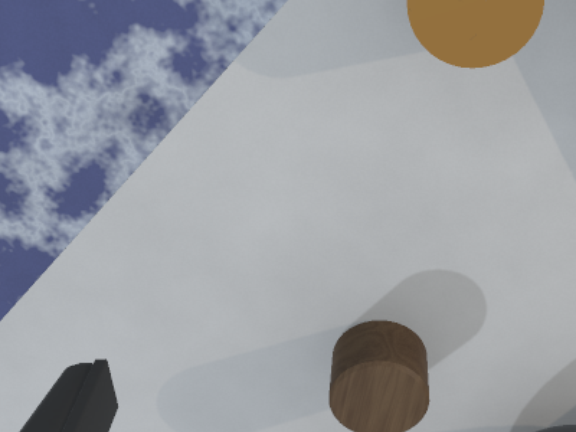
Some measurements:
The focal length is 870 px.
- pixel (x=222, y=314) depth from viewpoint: 0.330 m
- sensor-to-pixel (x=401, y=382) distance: 0.304 m
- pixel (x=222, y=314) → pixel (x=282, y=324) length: 0.023 m
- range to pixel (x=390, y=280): 0.315 m
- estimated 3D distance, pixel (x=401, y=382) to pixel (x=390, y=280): 0.037 m
